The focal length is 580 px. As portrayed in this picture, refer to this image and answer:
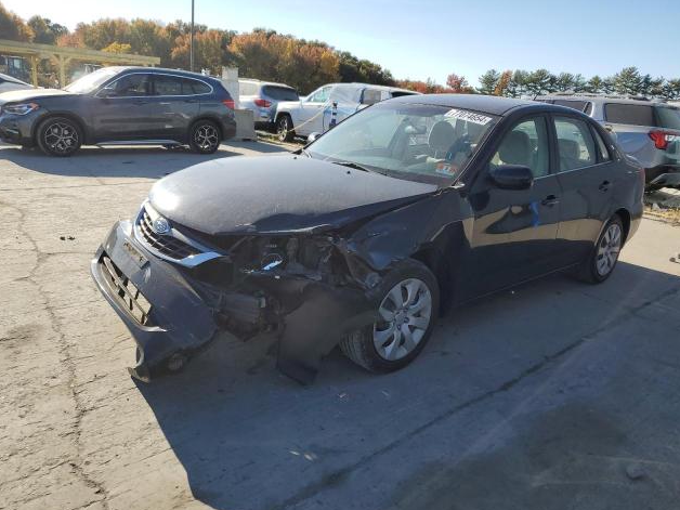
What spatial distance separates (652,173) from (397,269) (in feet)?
31.4

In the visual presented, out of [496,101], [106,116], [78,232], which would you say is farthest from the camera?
[106,116]

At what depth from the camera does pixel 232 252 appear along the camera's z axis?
10.4ft

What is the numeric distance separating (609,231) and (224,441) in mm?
4419

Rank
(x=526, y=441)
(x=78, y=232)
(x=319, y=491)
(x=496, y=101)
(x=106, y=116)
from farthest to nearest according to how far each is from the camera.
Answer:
(x=106, y=116)
(x=78, y=232)
(x=496, y=101)
(x=526, y=441)
(x=319, y=491)

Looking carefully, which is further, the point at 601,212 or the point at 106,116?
the point at 106,116

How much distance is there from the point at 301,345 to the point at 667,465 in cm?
203

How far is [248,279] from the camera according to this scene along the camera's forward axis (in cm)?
316

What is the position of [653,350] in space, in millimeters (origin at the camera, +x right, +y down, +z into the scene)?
(2398, 729, 4434)

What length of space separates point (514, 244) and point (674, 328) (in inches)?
67.4

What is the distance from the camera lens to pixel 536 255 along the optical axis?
4706mm

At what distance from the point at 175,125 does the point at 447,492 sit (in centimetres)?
1011

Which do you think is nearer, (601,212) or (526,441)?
(526,441)

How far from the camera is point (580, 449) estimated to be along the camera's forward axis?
3.10 m

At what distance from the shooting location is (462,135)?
4.31 m

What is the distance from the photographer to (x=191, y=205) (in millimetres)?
3422

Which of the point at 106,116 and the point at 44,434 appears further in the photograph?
the point at 106,116

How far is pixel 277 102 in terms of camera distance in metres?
18.0

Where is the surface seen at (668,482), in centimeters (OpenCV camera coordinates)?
(165, 114, 290)

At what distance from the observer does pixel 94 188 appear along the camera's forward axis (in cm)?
788

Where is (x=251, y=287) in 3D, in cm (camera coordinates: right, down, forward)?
(-48, 18, 317)

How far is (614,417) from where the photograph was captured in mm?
3453

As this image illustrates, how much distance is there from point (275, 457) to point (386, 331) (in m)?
1.09
